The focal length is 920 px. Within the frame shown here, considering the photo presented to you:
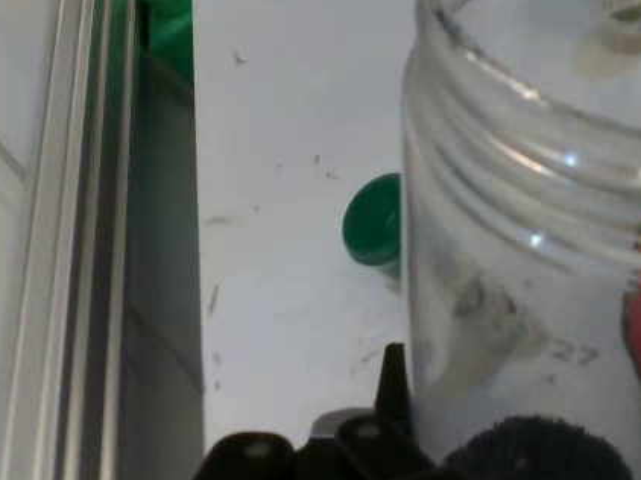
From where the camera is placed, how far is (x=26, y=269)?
0.661m

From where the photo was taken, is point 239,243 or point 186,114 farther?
point 186,114

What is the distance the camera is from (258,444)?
0.135 meters

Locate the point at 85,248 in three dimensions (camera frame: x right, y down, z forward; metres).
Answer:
(-0.163, 0.006, 0.654)

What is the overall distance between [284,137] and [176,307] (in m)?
0.331

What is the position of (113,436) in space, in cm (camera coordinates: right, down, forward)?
(-12.9, 12.3, 58.8)

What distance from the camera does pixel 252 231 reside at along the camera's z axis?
0.525 meters

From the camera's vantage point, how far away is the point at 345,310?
45.6cm

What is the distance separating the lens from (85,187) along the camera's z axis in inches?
27.09

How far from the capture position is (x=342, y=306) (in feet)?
1.505

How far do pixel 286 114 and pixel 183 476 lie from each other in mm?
340

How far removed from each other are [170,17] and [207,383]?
0.489 meters

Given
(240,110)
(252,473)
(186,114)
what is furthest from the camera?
(186,114)

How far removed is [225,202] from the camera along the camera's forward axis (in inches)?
21.72

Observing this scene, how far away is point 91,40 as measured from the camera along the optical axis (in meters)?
0.793

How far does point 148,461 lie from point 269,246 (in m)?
0.287

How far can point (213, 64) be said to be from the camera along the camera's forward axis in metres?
0.628

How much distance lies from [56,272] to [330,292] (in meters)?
0.251

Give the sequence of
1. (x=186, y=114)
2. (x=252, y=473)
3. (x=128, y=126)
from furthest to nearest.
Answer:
(x=186, y=114)
(x=128, y=126)
(x=252, y=473)

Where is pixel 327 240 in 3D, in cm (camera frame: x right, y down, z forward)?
(0.4, 0.0, 48.6)

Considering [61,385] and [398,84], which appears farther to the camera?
[61,385]

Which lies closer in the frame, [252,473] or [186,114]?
[252,473]

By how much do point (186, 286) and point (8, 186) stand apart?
0.197 meters
